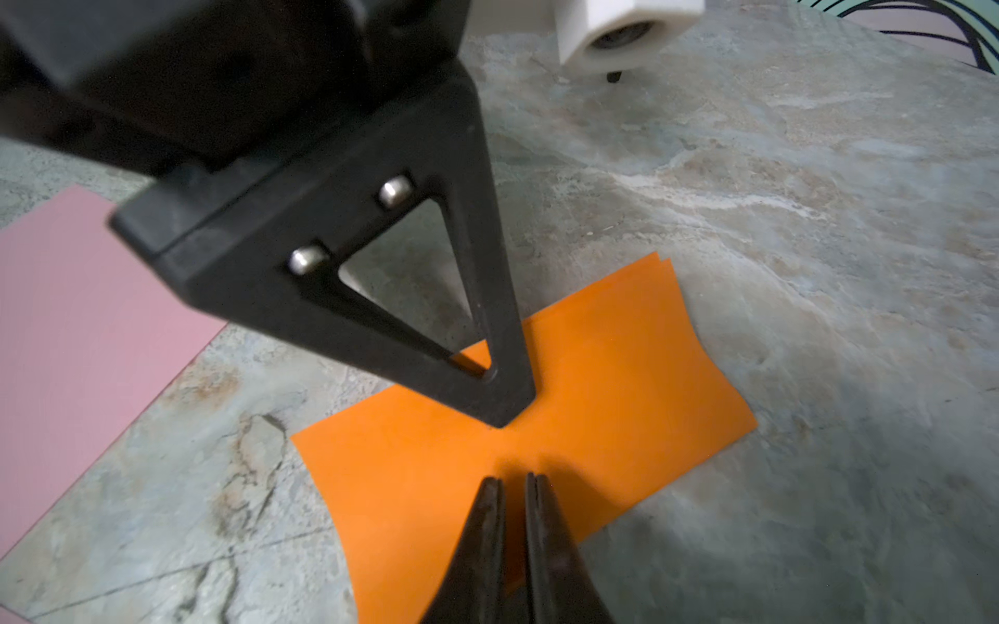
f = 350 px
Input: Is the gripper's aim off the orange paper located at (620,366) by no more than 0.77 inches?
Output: No.
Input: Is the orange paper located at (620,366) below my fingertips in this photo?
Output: No.
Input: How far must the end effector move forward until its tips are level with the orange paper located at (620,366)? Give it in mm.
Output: Approx. 28 millimetres.
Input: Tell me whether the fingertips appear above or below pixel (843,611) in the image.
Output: Above.
